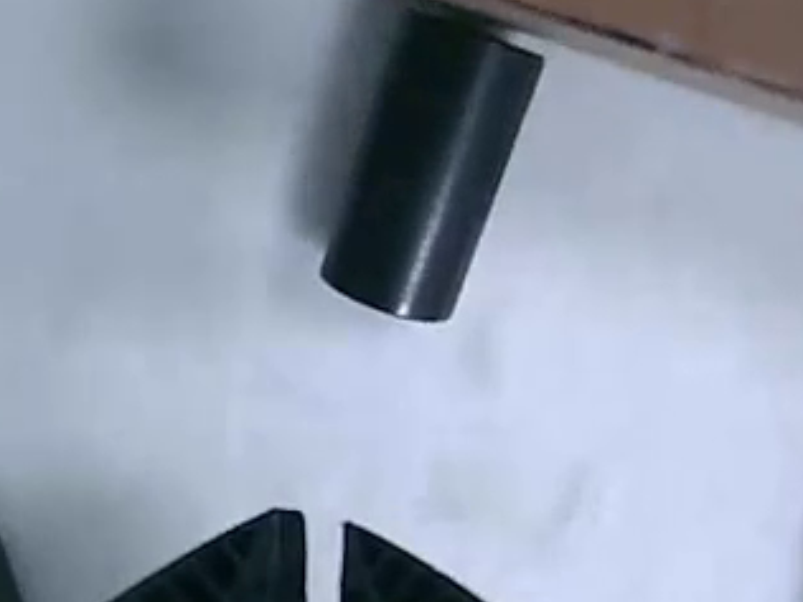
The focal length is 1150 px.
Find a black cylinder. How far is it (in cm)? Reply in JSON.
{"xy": [458, 90], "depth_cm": 13.9}
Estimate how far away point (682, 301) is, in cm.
15.9
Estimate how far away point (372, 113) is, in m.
0.15
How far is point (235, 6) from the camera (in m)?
0.15
